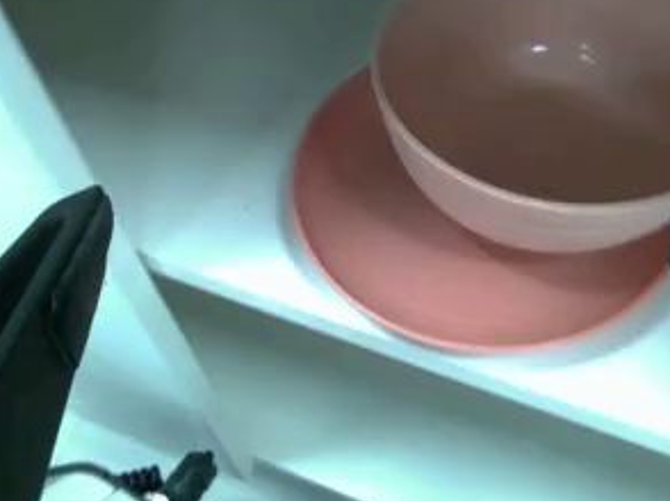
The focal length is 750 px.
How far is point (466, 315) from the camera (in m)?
0.281
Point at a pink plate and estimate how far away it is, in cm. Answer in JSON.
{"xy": [472, 297], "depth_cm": 28.3}
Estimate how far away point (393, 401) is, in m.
0.547
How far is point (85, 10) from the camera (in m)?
0.438
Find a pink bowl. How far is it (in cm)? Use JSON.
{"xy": [568, 69], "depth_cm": 32.2}
